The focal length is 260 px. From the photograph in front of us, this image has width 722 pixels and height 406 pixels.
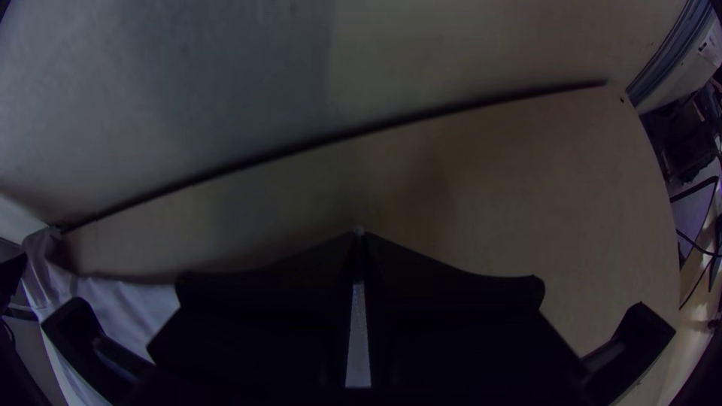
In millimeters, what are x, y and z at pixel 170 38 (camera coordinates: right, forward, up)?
(-81, 78, 57)

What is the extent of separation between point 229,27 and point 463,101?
15.5 centimetres

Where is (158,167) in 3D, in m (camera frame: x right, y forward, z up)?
(-0.159, 0.159, 0.003)

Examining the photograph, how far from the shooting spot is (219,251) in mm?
146

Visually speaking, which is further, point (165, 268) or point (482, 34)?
point (165, 268)

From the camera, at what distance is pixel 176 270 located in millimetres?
138

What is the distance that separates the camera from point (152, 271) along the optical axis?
0.14 meters

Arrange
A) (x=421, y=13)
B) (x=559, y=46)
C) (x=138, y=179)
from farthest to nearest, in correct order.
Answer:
(x=138, y=179)
(x=559, y=46)
(x=421, y=13)

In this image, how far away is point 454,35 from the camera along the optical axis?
4.56 inches

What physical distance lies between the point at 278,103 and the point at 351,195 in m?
0.07

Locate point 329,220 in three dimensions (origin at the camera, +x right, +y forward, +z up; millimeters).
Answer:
(-17, 147, -28)

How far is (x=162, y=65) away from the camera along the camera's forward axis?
0.288ft

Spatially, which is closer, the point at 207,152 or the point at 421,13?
the point at 421,13

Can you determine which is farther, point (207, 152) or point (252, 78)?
point (207, 152)

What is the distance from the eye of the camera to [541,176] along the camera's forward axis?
0.14 meters

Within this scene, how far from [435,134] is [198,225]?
0.570 ft

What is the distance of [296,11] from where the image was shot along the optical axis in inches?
3.50

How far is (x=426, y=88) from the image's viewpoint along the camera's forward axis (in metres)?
0.15

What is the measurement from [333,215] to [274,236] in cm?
3.9

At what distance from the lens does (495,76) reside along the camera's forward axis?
15.1cm

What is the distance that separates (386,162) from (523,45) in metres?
0.12

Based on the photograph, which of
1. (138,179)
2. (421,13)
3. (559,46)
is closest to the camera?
(421,13)
